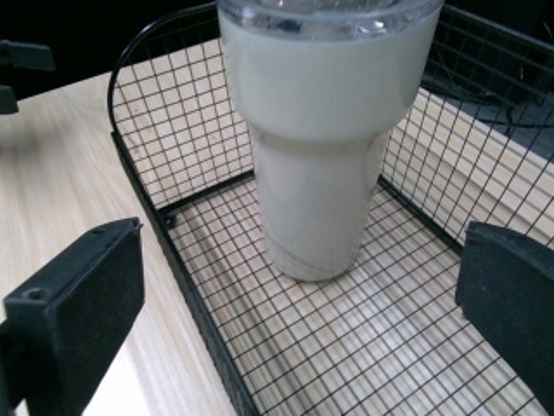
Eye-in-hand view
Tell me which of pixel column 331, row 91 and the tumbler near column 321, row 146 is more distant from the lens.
The tumbler near column 321, row 146.
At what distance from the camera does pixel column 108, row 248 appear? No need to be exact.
8 centimetres.
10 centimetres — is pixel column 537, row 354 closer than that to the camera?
Yep.
